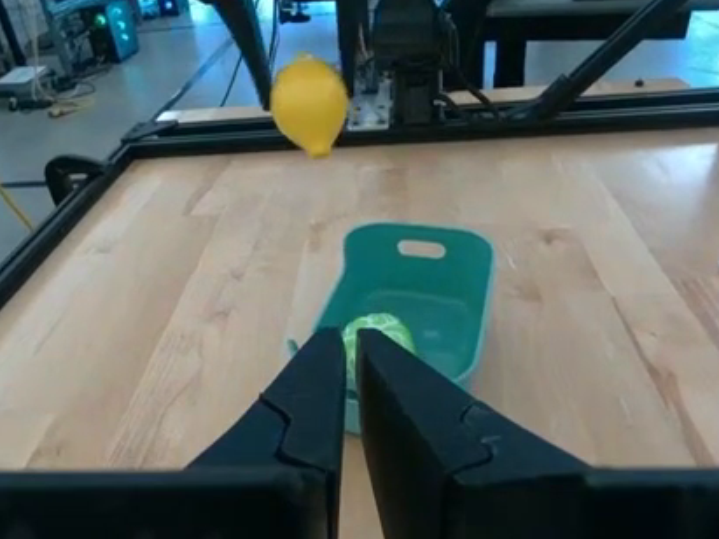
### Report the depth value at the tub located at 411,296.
43.2 centimetres

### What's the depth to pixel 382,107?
69.8 centimetres

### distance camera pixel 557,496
4.2 centimetres

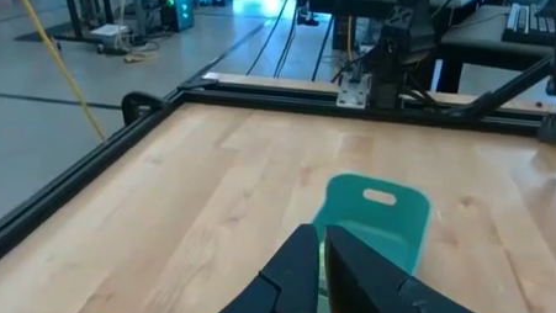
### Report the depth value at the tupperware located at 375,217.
41.9 centimetres

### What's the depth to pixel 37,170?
209.1 centimetres

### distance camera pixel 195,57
392.0 centimetres

